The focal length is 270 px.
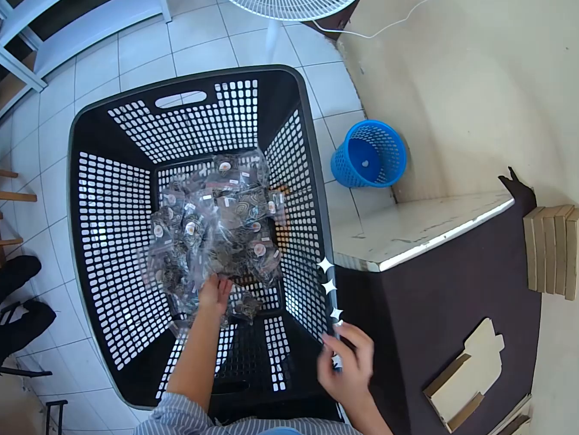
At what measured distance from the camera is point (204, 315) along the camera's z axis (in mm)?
426

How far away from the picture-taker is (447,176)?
85.0 cm

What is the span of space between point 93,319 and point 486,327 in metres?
0.794

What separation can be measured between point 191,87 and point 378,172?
0.966 meters

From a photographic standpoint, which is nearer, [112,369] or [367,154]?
[112,369]

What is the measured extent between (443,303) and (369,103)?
1045 mm

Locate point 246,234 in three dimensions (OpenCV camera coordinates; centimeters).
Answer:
(-10.2, 4.0, 62.8)

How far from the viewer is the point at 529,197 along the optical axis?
0.479 metres

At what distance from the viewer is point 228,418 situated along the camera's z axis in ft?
1.176

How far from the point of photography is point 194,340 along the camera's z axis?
14.51 inches

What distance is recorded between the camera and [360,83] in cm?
116.4

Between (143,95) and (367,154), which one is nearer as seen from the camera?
(143,95)

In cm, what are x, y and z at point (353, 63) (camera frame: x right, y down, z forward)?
(31.2, -78.3, 115.1)

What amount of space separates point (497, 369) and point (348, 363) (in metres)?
0.560

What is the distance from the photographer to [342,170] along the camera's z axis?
42.13 inches

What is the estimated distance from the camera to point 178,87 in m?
0.396

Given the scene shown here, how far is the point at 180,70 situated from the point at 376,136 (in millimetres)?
1000

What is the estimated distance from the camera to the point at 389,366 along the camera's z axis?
42.6 cm

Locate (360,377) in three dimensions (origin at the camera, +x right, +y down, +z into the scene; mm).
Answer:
(86, 197, 276)

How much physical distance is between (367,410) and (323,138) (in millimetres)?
1146
